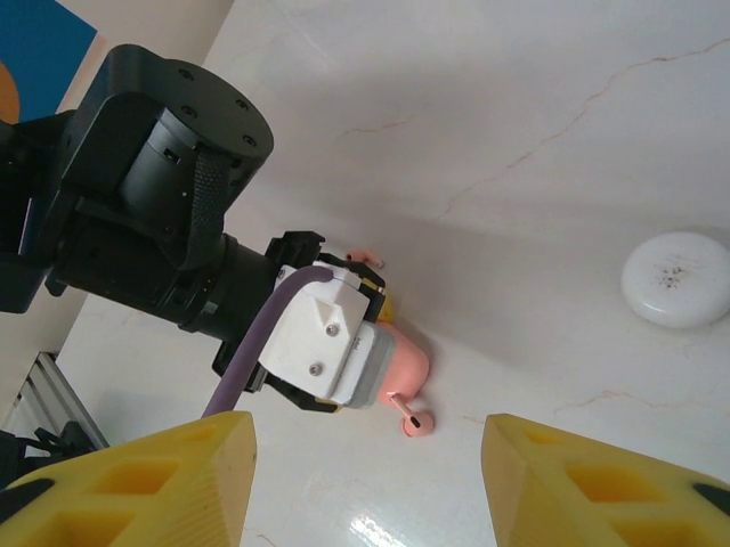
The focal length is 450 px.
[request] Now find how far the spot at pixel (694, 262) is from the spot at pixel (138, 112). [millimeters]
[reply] 257mm.
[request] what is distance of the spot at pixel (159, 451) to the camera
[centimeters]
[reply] 7.2cm.
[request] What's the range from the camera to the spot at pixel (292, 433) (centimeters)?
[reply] 35.3cm.
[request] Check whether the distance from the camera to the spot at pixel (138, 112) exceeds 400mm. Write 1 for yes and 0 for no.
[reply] 0
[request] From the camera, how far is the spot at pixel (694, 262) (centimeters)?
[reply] 21.7cm.
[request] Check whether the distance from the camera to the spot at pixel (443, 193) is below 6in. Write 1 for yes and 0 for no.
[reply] 0
